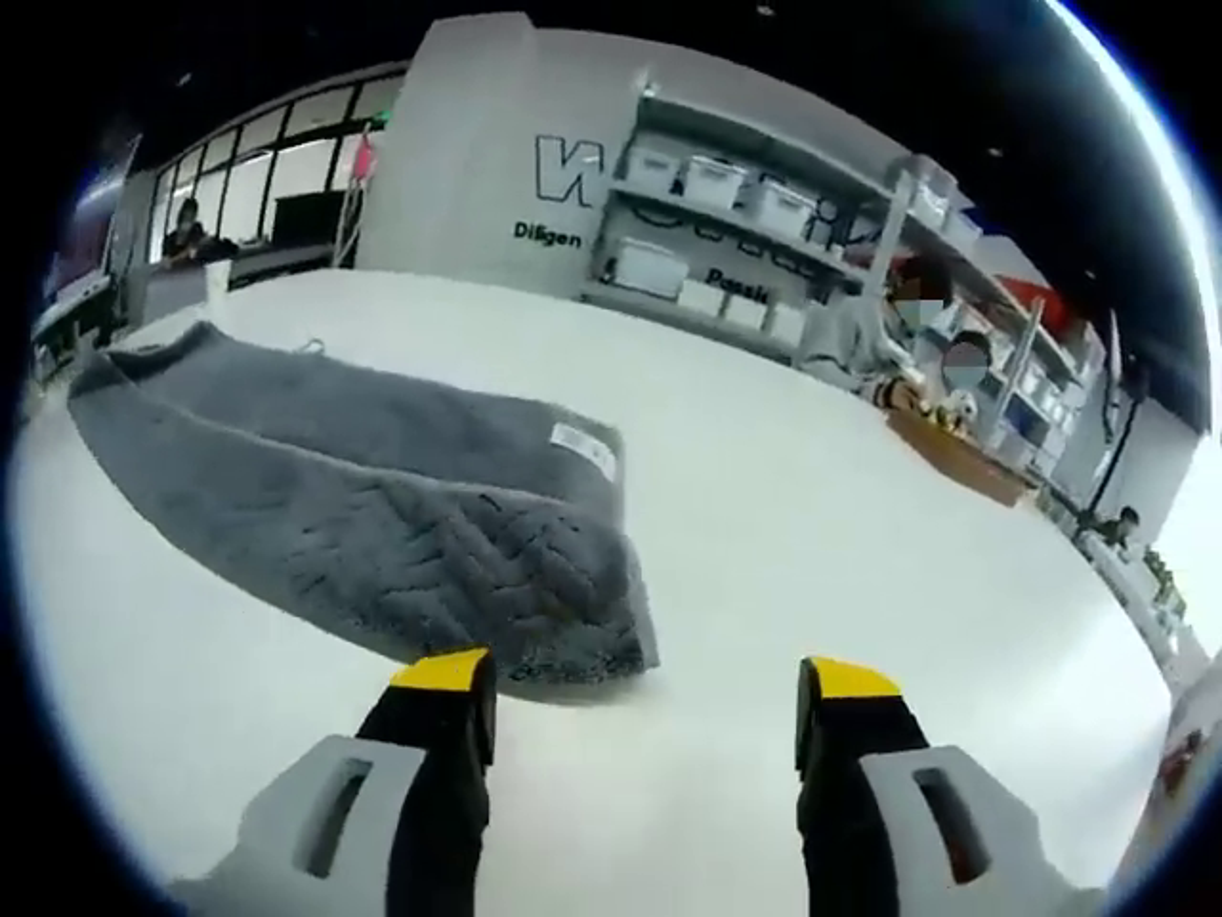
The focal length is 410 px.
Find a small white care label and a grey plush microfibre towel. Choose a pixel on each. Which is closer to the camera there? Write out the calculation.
Small white care label: at (569, 438), depth ≈ 26.6 cm
Grey plush microfibre towel: at (409, 514), depth ≈ 17.1 cm
Compare the depths: 17.1 < 26.6
Answer: grey plush microfibre towel
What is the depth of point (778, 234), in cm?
164.6
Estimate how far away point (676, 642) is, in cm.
17.2
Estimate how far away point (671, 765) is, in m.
0.12
